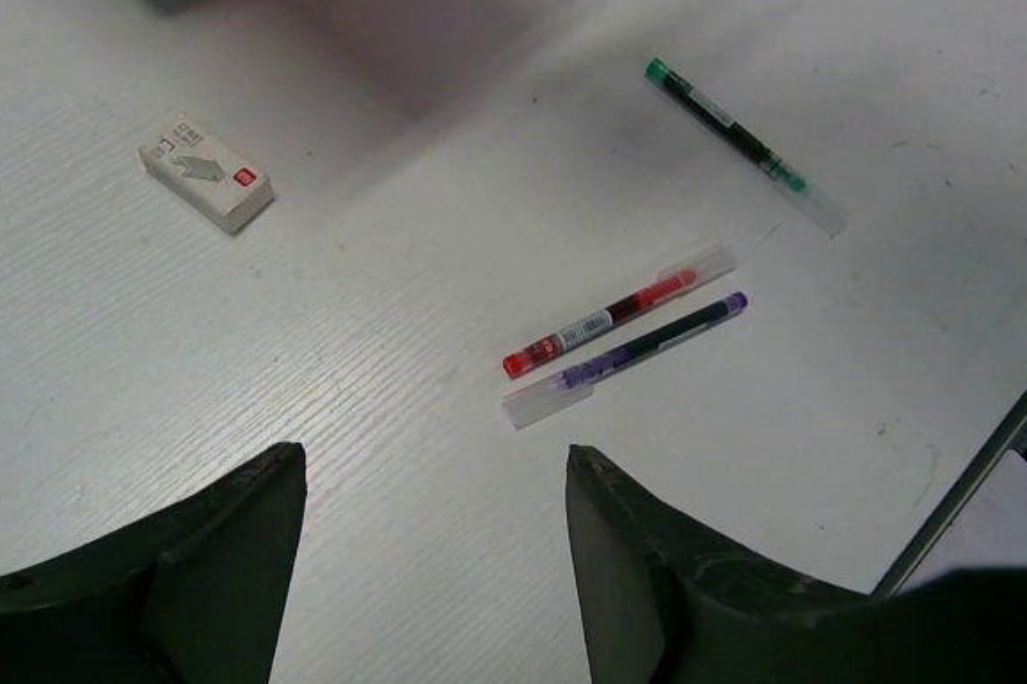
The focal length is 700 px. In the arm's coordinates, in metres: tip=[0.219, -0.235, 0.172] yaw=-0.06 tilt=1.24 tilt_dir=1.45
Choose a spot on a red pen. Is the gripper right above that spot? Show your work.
Red pen: pixel (709, 263)
Going straight down, the gripper lands at: (378, 549)
Gap right in the picture ≈ 0.166 m
Gap up in the picture ≈ 0.149 m
Picture right, in the arm's axes = (cos(yaw), sin(yaw)) = (cos(-0.06), sin(-0.06)) = (0.998, -0.060)
Picture up, in the arm's axes = (-sin(yaw), cos(yaw)) = (0.060, 0.998)
Move = gap right × picture right + gap up × picture up = 0.166 × (0.998, -0.060) + 0.149 × (0.060, 0.998) = (0.175, 0.139) m
Goal = tip + move = (0.219, -0.235) + (0.175, 0.139) = (0.394, -0.096) m
Distance to move = √(0.175² + 0.139²) = 0.223 m
Lined up (within 0.02 m)? 0.223 ≥ 0.02, so no
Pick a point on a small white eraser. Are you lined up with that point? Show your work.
Small white eraser: pixel (189, 160)
Going straight down, the gripper lands at: (378, 549)
Gap right in the picture ≈ -0.097 m
Gap up in the picture ≈ 0.170 m
Picture right, in the arm's axes = (cos(yaw), sin(yaw)) = (cos(-0.06), sin(-0.06)) = (0.998, -0.060)
Picture up, in the arm's axes = (-sin(yaw), cos(yaw)) = (0.060, 0.998)
Move = gap right × picture right + gap up × picture up = -0.097 × (0.998, -0.060) + 0.170 × (0.060, 0.998) = (-0.087, 0.175) m
Goal = tip + move = (0.219, -0.235) + (-0.087, 0.175) = (0.132, -0.060) m
Distance to move = √((-0.087)² + 0.175²) = 0.195 m
Lined up (within 0.02 m)? 0.195 ≥ 0.02, so no
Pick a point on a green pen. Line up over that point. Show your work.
Green pen: pixel (816, 205)
Going straight down, the gripper lands at: (378, 549)
Gap right in the picture ≈ 0.238 m
Gap up in the picture ≈ 0.195 m
Picture right, in the arm's axes = (cos(yaw), sin(yaw)) = (cos(-0.06), sin(-0.06)) = (0.998, -0.060)
Picture up, in the arm's axes = (-sin(yaw), cos(yaw)) = (0.060, 0.998)
Move = gap right × picture right + gap up × picture up = 0.238 × (0.998, -0.060) + 0.195 × (0.060, 0.998) = (0.249, 0.180) m
Goal = tip + move = (0.219, -0.235) + (0.249, 0.180) = (0.468, -0.055) m
Distance to move = √(0.249² + 0.180²) = 0.307 m
Lined up to begin with (within 0.02 m)? 0.307 ≥ 0.02, so no
